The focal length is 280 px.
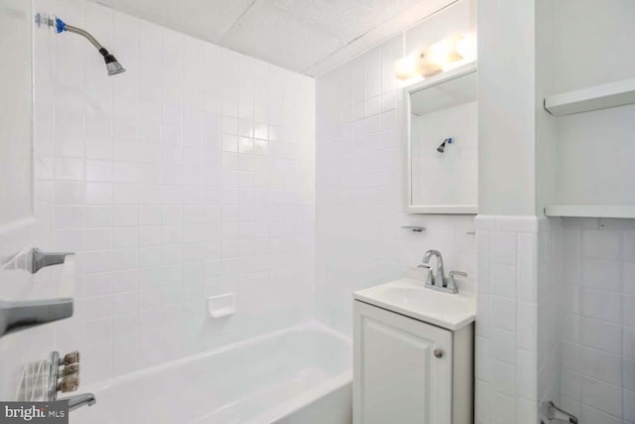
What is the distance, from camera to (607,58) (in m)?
1.02

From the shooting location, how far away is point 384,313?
52.6 inches

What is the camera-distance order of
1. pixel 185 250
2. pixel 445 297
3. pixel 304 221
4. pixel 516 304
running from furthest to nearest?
pixel 304 221
pixel 185 250
pixel 445 297
pixel 516 304

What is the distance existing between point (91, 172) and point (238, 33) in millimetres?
1203

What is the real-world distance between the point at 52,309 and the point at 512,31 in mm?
1494

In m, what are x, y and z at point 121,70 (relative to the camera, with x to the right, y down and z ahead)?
(-1.02, -0.74, 1.46)

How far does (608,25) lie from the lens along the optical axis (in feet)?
3.35

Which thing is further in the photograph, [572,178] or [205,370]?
[205,370]

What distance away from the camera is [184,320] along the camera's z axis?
183 cm

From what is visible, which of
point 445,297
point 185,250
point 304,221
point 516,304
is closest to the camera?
point 516,304

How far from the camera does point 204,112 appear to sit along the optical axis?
6.19 ft

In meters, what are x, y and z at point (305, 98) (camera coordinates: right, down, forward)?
(-0.10, -0.95, 2.37)

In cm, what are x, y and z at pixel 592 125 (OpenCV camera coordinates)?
(106, -33, 108)

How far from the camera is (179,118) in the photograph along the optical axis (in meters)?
1.80

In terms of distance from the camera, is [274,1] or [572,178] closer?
[572,178]

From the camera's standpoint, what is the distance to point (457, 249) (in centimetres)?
154

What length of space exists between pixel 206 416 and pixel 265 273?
0.94 m

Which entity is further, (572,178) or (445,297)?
(445,297)

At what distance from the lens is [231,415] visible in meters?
1.78

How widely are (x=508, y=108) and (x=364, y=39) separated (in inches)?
45.4

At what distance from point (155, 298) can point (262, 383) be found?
968 millimetres

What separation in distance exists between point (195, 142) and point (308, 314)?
1.60m

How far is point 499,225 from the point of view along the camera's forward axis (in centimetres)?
109
